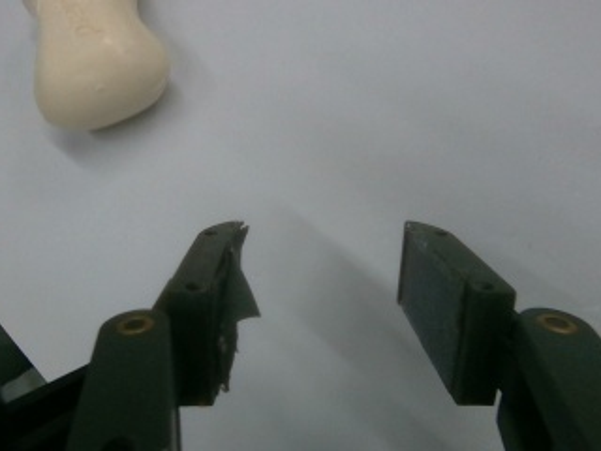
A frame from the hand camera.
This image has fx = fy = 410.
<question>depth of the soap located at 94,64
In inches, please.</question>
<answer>5.4 inches</answer>
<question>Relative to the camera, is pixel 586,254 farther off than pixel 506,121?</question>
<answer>no</answer>
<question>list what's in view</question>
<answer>cream soap-like bar, dark gripper jaws, white surface</answer>
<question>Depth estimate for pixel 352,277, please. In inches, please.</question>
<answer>5.3 inches</answer>
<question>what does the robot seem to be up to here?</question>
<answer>It looks like it's moving with open jaws near a cream bar, maybe to pick it up.</answer>
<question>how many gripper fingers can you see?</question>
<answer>Two gripper fingers are visible.</answer>
